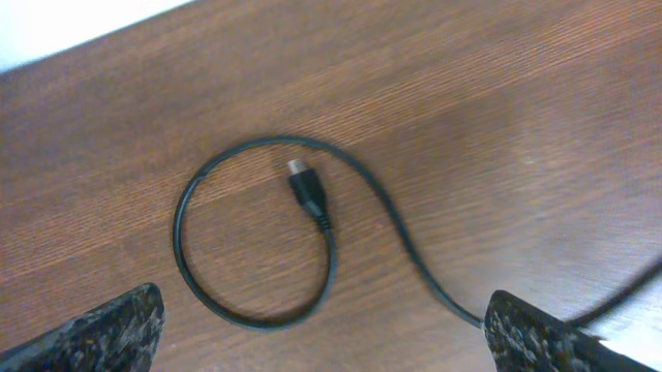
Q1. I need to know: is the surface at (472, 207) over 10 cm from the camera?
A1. yes

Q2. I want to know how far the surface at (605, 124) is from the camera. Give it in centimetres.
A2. approximately 23.4 cm

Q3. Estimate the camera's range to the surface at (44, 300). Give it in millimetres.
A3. approximately 235 mm

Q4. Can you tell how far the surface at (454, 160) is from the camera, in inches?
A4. approximately 9.2 in

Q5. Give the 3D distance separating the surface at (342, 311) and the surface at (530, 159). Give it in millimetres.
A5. approximately 167 mm

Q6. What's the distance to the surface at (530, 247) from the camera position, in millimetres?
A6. approximately 228 mm

